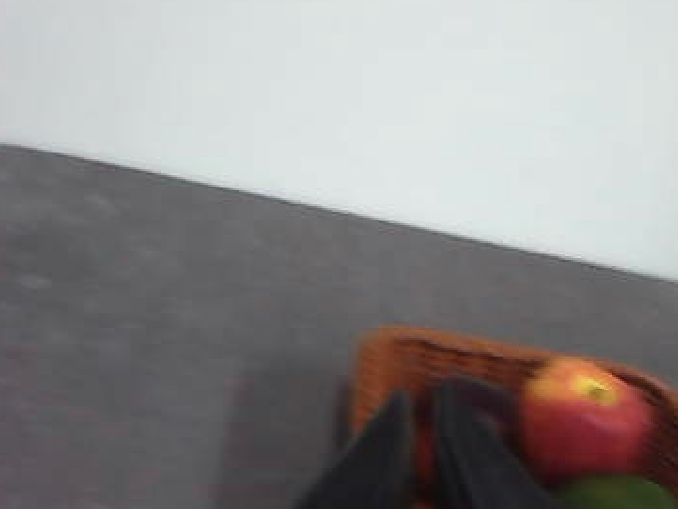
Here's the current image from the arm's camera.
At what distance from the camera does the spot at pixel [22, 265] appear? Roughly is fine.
Looks like 61 centimeters.
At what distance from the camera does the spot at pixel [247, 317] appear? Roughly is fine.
Looks like 61 centimeters.
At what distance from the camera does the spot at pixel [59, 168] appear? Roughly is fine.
Looks like 75 centimeters.
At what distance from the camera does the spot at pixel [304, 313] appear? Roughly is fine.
Looks like 62 centimeters.
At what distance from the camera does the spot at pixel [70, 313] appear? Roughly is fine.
Looks like 57 centimeters.
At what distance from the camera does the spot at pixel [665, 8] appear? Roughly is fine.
Looks like 70 centimeters.
